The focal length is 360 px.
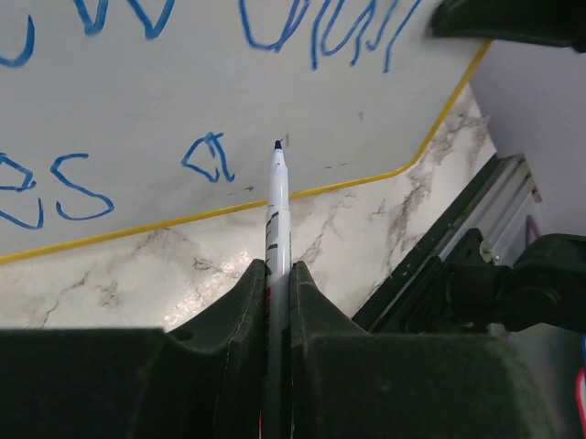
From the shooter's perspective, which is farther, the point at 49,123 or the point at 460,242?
the point at 460,242

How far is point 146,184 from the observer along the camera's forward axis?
0.176 meters

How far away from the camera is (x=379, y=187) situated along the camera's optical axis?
0.378 meters

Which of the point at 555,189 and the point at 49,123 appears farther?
the point at 555,189

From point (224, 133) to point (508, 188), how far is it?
1.738 feet

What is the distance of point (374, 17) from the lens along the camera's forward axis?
0.152m

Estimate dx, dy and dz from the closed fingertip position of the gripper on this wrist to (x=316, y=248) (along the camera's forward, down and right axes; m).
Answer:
(0.169, 0.003, 0.025)

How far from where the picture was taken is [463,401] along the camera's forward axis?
31 millimetres

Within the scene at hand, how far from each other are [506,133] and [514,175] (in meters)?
0.069

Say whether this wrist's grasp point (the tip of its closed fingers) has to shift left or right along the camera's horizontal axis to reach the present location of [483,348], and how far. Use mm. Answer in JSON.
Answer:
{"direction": "right", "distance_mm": 25}

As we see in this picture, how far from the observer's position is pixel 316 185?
0.238 m

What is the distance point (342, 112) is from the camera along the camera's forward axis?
19.2 centimetres

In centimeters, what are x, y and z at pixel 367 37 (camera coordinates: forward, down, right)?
(15.9, -8.3, 3.2)

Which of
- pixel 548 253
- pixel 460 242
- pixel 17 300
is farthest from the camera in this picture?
pixel 460 242

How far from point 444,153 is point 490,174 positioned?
13.7 cm

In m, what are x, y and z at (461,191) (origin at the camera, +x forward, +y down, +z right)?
(0.483, -0.044, 0.226)

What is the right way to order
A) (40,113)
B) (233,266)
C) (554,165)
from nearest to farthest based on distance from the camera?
(40,113) < (233,266) < (554,165)

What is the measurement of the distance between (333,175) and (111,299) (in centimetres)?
16.1

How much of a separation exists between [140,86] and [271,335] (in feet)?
0.338

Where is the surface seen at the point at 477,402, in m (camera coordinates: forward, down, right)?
(0.031, 0.016, 0.016)

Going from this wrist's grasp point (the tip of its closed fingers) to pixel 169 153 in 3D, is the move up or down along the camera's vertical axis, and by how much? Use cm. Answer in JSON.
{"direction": "up", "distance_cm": 5.2}

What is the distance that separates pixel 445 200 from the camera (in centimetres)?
44.9

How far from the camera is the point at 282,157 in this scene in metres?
0.152

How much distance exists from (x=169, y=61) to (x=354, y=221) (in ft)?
0.820

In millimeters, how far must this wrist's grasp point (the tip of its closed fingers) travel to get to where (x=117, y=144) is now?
86

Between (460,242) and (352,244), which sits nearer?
(352,244)

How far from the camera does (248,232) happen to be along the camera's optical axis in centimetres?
28.1
